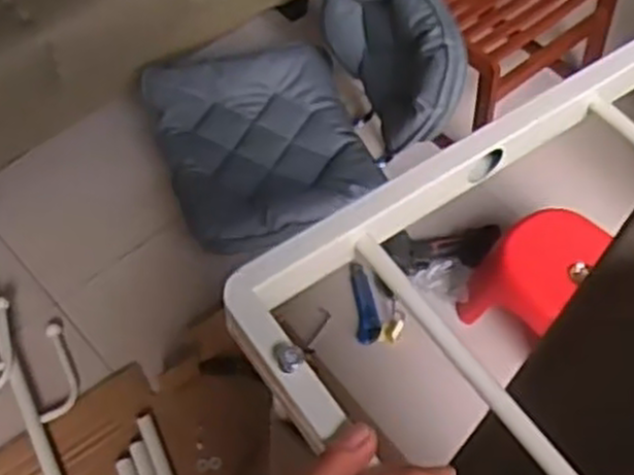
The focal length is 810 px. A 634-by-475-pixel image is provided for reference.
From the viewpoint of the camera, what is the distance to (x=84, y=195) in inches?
62.89

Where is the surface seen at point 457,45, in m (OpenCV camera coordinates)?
(0.240, -0.328, 1.385)

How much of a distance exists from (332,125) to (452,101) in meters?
0.36

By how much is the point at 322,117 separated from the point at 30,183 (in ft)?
1.97

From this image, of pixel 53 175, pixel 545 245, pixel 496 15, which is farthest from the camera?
pixel 496 15

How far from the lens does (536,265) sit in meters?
1.41

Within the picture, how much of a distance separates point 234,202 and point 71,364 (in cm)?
41.4

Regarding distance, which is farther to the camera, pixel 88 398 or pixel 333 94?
pixel 333 94

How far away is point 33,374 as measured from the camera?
1.40 metres

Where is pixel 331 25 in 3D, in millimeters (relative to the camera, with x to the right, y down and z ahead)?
(29, -432, 1642)

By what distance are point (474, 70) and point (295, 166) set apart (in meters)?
0.40

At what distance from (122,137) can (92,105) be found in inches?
3.39

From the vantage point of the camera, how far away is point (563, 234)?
1.39 m

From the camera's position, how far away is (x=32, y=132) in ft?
4.99

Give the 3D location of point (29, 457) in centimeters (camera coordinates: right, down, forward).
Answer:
(-47.2, 36.2, 133.9)

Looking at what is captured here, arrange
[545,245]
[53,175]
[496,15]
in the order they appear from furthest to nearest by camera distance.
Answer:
[496,15] > [53,175] > [545,245]

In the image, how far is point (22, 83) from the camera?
1455 millimetres

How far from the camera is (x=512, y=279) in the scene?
1425 mm

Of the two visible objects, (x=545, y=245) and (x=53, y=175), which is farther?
(x=53, y=175)

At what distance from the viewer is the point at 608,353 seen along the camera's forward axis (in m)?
0.66

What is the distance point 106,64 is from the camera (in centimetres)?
152.7

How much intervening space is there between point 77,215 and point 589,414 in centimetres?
115.3
